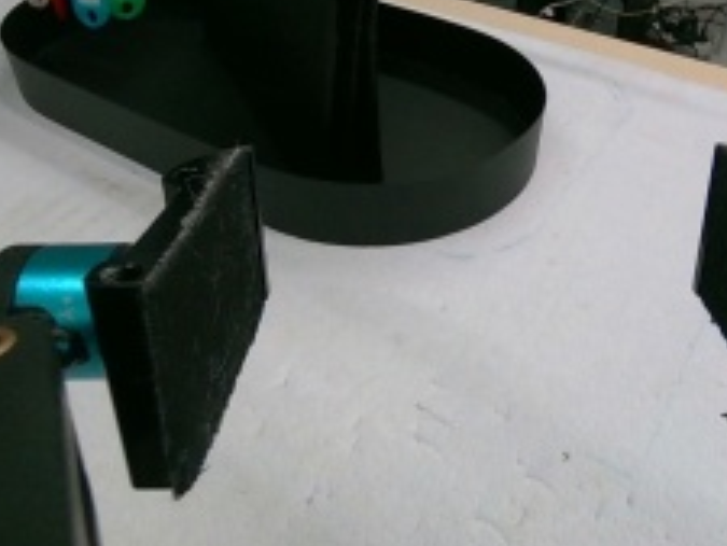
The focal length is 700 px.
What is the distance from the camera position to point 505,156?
0.27 m

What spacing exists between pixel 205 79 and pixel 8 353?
0.33 meters

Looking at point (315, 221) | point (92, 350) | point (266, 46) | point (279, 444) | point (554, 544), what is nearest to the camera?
point (92, 350)

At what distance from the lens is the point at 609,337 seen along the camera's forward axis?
233 mm

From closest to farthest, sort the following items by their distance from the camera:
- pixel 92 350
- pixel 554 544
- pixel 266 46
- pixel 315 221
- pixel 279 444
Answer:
pixel 92 350 < pixel 554 544 < pixel 279 444 < pixel 315 221 < pixel 266 46

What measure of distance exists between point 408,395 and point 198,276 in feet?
0.46

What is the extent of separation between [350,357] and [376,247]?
0.182 feet

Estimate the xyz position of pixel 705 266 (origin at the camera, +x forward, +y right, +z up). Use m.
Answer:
(0.111, 0.056, 0.001)

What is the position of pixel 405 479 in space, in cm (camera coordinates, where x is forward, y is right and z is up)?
(19.8, 1.2, -5.7)

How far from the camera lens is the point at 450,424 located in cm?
21.1

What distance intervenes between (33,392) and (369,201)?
0.644ft

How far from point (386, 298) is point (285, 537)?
9.1 centimetres

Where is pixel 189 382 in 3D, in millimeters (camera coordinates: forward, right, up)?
(86, -20, -13)

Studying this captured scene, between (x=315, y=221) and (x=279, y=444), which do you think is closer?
(x=279, y=444)

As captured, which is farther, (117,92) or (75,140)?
(117,92)

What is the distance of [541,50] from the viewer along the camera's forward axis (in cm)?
40.3

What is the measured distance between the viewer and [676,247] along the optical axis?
267 mm

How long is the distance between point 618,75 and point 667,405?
228 millimetres

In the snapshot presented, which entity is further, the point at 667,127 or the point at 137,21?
the point at 137,21

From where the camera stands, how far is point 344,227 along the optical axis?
268 millimetres

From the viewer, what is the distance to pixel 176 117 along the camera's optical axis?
13.78 inches

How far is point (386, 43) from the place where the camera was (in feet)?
1.27

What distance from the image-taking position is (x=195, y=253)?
8.8 cm
